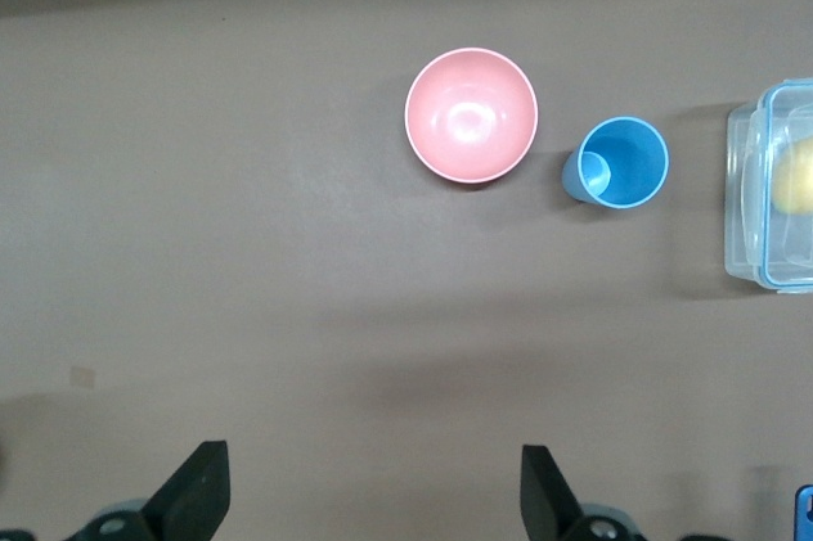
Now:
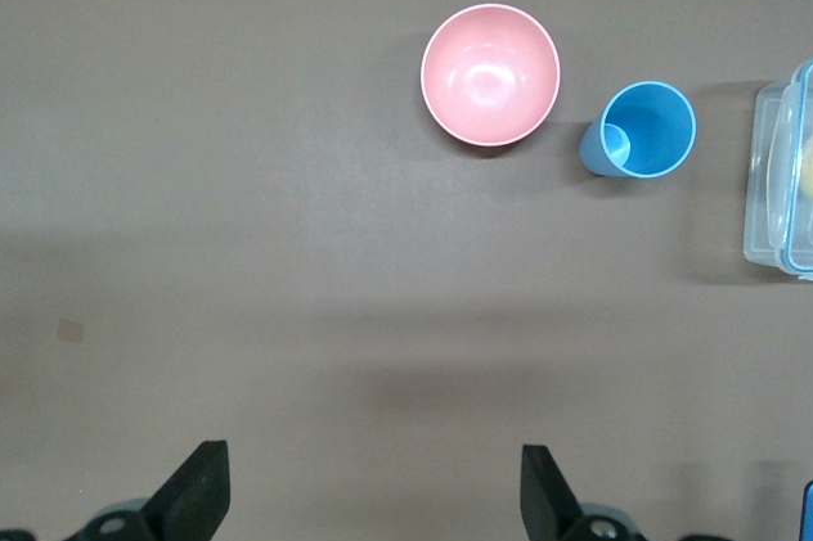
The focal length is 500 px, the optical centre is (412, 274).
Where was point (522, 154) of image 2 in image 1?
[507, 185]
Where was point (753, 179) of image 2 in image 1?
[729, 197]
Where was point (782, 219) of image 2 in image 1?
[758, 237]
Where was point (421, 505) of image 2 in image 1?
[429, 527]
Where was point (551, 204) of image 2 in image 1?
[537, 232]
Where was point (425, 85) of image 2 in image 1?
[409, 127]
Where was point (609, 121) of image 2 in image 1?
[588, 151]
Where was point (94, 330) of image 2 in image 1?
[105, 376]
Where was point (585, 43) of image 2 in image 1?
[561, 76]
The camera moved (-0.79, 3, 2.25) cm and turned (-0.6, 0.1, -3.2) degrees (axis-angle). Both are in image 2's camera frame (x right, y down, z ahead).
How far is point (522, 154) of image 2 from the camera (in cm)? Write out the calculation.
In image 1: (507, 185)
Lens distortion: small
Corrected for the turn = (507, 185) rotated by (0.6, -0.1, 3.2) degrees = (511, 185)
Parallax in y = 185 - 154 = 31 px
Pixels from centre = 185 - 274 = -89 px
Depth = (focal length * move down - pixels from centre * move ahead) / parallax = (500 * 3 - (-89) * 2.25) / 31 = (1500 - (-200.25)) / 31 = 1700.25 / 31 = 54.8 cm
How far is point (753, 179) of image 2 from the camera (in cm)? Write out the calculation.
In image 1: (729, 197)
Lens distortion: small
Corrected for the turn = (729, 197) rotated by (0.6, -0.1, 3.2) degrees = (732, 210)
Parallax in y = 210 - 179 = 31 px
Pixels from centre = 210 - 274 = -64 px
Depth = (focal length * move down - pixels from centre * move ahead) / parallax = (500 * 3 - (-64) * 2.25) / 31 = (1500 - (-144)) / 31 = 1644 / 31 = 53.0 cm
